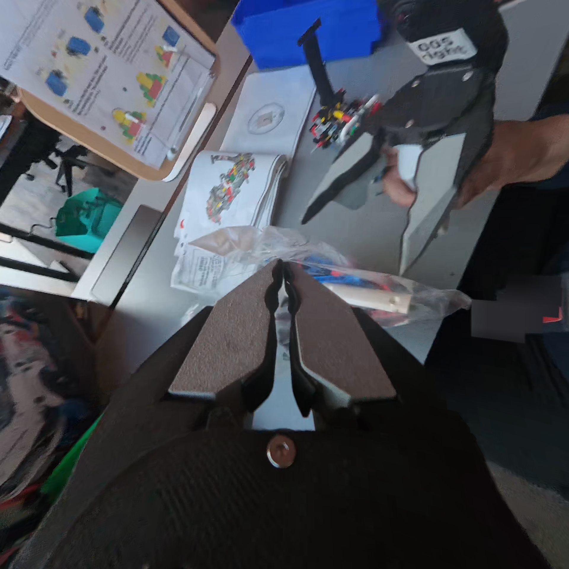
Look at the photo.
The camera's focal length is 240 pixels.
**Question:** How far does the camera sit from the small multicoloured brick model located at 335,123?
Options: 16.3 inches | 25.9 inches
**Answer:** 16.3 inches

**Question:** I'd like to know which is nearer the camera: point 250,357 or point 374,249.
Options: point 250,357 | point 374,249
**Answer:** point 250,357

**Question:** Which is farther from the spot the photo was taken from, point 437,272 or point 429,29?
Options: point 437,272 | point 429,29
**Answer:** point 437,272

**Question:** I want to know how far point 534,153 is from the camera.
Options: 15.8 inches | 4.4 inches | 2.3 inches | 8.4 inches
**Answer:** 8.4 inches

